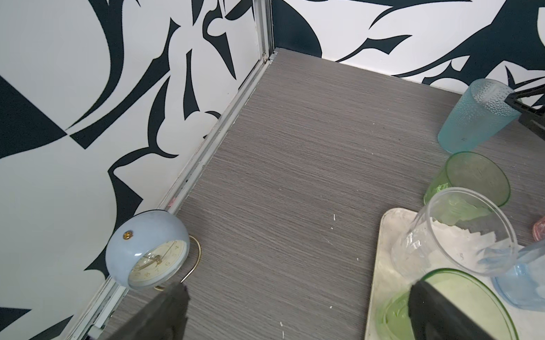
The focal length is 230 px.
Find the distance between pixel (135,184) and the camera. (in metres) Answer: That's 0.399 metres.
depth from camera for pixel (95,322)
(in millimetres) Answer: Estimated at 356 millimetres.
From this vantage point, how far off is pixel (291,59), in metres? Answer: Around 0.580 metres.
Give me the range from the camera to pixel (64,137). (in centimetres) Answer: It's roughly 28.8 centimetres from the lens.
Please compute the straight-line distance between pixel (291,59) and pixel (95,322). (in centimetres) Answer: I'd say 59.1 centimetres.
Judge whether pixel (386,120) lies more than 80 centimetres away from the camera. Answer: no
